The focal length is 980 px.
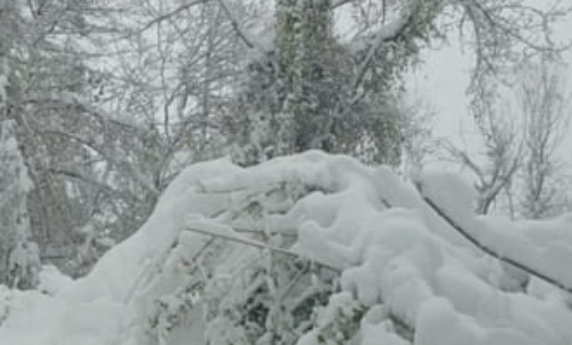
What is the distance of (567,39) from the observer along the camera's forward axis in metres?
8.75

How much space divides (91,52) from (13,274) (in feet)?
9.13

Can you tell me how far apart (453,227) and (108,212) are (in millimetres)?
6768

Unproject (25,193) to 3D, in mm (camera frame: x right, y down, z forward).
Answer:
(-2343, 193, 8578)

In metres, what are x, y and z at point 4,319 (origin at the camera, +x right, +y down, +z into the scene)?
(-1.82, 0.96, 6.18)

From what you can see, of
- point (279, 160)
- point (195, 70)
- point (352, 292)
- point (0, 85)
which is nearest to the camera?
point (352, 292)

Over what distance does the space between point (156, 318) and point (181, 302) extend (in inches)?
7.2

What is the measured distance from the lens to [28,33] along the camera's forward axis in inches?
382

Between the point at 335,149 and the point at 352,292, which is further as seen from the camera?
the point at 335,149

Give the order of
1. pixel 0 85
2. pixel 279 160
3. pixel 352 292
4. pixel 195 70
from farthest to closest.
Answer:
pixel 195 70, pixel 0 85, pixel 279 160, pixel 352 292

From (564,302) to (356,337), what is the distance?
0.77 metres

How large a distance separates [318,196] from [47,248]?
572 centimetres

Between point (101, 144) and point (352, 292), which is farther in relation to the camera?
point (101, 144)

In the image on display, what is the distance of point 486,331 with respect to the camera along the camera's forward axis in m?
3.19

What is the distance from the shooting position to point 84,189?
9972 millimetres

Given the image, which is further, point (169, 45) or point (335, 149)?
point (169, 45)

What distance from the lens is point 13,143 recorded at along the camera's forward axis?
8.67 m

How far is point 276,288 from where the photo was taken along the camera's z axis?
4253 millimetres

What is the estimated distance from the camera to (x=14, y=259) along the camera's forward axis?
8546mm

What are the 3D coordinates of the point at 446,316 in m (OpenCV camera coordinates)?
(0.50, 0.46, 3.25)

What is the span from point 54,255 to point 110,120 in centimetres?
158

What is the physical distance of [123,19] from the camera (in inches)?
418

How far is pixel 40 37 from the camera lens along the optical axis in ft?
32.2
